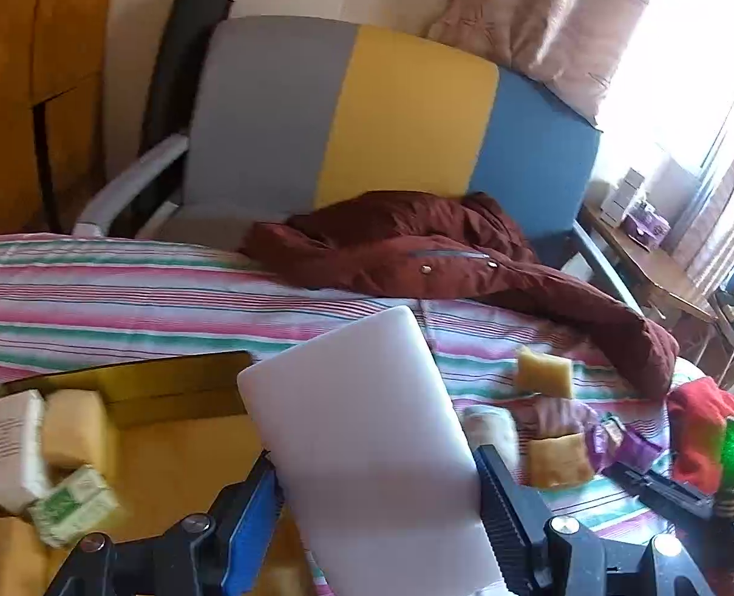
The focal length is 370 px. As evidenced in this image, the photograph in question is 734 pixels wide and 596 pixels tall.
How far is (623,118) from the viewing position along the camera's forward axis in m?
1.039

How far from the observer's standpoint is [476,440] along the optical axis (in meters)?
0.314

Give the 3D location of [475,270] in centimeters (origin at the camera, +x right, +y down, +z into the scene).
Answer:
(15.3, -4.1, 51.4)

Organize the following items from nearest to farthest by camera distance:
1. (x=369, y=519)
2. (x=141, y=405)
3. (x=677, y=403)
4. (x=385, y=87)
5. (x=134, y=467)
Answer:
1. (x=369, y=519)
2. (x=134, y=467)
3. (x=141, y=405)
4. (x=677, y=403)
5. (x=385, y=87)

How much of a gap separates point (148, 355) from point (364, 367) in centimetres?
33.6

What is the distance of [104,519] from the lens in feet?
0.675

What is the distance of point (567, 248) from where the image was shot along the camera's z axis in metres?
1.054

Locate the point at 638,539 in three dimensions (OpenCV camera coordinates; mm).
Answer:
(332, 278, 288)

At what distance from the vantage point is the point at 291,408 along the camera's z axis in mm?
97

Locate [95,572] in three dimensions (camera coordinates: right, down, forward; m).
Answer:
(-0.057, 0.053, 0.045)

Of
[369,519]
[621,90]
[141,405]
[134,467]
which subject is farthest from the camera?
[621,90]

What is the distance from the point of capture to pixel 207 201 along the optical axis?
957 millimetres

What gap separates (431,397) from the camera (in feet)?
0.321

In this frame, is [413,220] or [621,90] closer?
[413,220]

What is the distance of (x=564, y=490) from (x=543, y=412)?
0.312 feet

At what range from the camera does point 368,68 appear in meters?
0.814

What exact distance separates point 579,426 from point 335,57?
0.932 m

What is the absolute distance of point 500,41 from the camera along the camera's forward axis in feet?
2.764

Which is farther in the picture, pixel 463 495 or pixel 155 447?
pixel 155 447

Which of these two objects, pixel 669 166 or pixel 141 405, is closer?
pixel 141 405

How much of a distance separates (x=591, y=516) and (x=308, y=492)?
393 mm

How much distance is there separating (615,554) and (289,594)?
255mm

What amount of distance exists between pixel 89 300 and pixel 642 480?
63.9 cm
